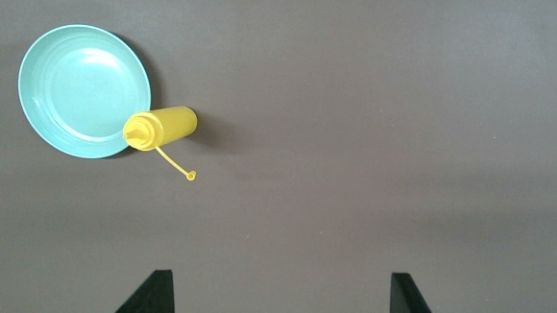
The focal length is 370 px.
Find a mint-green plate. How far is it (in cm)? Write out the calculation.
Pixel: (84, 82)
Opposite edges: (50, 144), (114, 35)
Size in the image = √((114 − 50)² + (144 − 35)²) = 126 px
Physical size ≈ 20.0 cm
Distance from the camera = focal length × physical size / size in the image = 370 × 20.0 / 126 = 58.7 cm
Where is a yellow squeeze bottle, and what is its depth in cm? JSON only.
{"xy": [150, 130], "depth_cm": 43.6}
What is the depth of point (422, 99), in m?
0.57
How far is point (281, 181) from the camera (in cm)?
59.7
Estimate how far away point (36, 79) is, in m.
0.56
